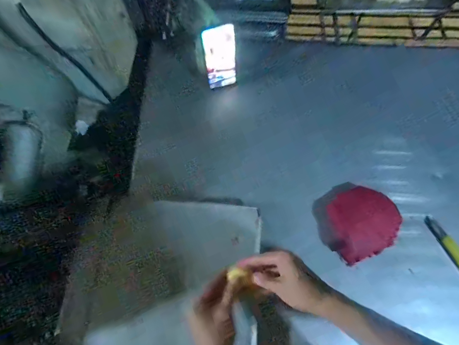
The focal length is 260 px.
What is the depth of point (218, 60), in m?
0.639
